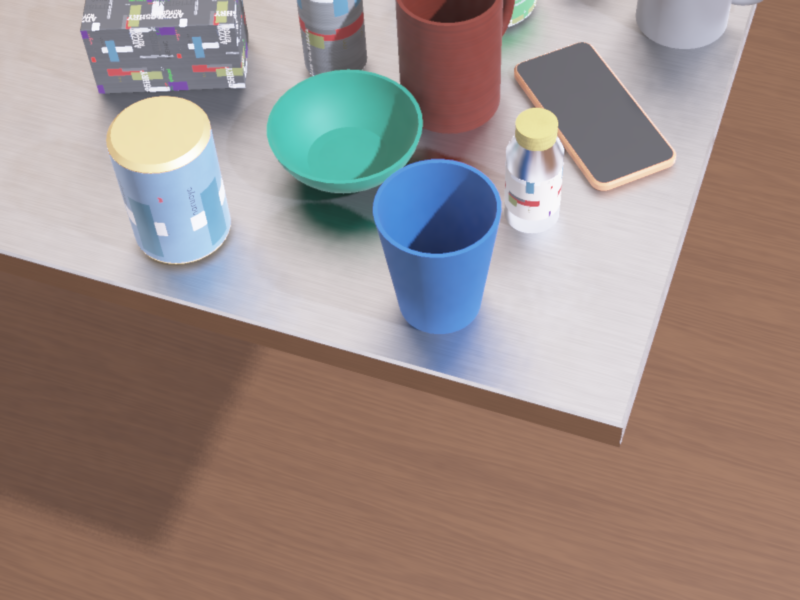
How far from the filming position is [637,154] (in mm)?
1067

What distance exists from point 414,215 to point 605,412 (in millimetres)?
193

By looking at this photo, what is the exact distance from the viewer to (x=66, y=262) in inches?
40.80

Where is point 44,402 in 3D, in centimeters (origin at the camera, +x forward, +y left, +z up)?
(174.2, 45.4, -13.1)

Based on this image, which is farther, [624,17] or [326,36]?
[624,17]

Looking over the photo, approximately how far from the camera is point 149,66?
1.119 meters

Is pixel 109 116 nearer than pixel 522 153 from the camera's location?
No

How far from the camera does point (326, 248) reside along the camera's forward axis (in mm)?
1034

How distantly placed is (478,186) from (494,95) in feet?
0.582

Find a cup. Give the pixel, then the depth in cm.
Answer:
(438, 225), 98.3 cm

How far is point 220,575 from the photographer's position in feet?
5.213

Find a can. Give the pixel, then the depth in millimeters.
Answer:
[169, 178], 951 millimeters

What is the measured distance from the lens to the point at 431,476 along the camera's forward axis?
1.656 metres

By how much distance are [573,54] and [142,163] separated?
39.2 cm

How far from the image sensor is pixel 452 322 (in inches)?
38.19

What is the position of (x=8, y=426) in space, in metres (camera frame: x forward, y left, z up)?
(1.723, 0.494, -0.160)

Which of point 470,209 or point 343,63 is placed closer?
point 470,209

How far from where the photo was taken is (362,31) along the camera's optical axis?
111.3 cm

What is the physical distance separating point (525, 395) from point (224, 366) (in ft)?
2.868
